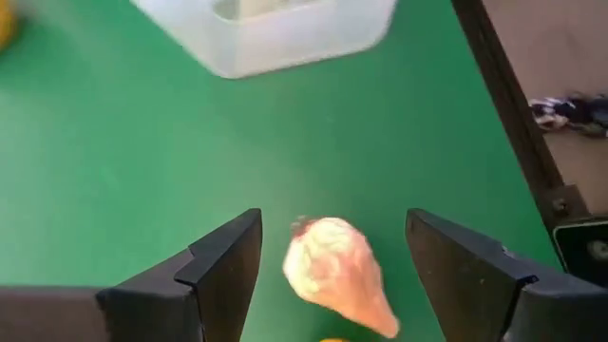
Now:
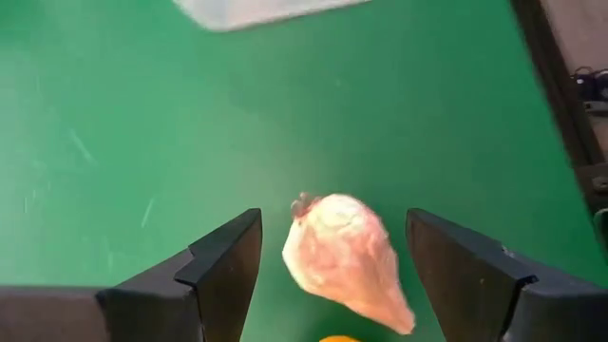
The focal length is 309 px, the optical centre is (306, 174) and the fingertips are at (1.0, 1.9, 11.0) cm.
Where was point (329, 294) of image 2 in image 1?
[322, 300]
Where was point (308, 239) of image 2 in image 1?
[304, 255]
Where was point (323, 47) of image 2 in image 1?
[318, 91]
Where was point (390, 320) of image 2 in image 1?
[377, 325]
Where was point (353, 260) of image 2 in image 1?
[343, 272]
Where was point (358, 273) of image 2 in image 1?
[347, 282]
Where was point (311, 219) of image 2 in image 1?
[307, 238]
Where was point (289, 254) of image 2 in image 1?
[288, 266]
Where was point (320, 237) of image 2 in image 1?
[314, 253]
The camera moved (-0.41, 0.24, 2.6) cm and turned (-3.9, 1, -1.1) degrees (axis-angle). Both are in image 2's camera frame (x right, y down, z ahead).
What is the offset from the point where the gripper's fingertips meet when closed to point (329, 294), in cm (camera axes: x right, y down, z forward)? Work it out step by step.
In image 1: (322, 300)
Lens distortion: small, but the point shifts too little to triangulate reliably
Estimated depth ≈ 10.9 cm
Right of the camera = (x - centre x) * depth / focal length = (329 - 306) * 10.9 / 309 = 0.8 cm
Down from the camera = (y - centre y) * depth / focal length = (294 - 174) * 10.9 / 309 = 4.2 cm
From the fingertips = (right, down, depth) - fingertips = (0.8, 4.2, 10.9) - (1.0, 1.9, 11.0) = (-0.2, 2.3, -0.1) cm
If I closed now, would that point be between the fingertips? no
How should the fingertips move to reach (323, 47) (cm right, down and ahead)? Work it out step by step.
In image 1: (318, 91)
Lens distortion: small
With the camera's turn undone = (318, 91) rotated by (3.9, -1, 1.1) degrees = (315, 68)
Disparity in y = 68 - 47 = 21 px
Pixels from centre = 68 - 174 = -106 px
Depth = (focal length * move down - pixels from centre * move ahead) / disparity = (309 * 0.24 - (-106) * 2.6) / 21 = (74.16 - (-275.6)) / 21 = 349.76 / 21 = 16.7 cm
Right of the camera = (x - centre x) * depth / focal length = (323 - 306) * 16.7 / 309 = 0.9 cm
Down from the camera = (y - centre y) * depth / focal length = (47 - 174) * 16.7 / 309 = -6.9 cm
From the fingertips = (right, down, depth) - fingertips = (0.9, -6.9, 16.7) - (1.0, 1.9, 11.0) = (-0.1, -8.8, 5.7) cm
If I closed now, would that point be between the fingertips? no
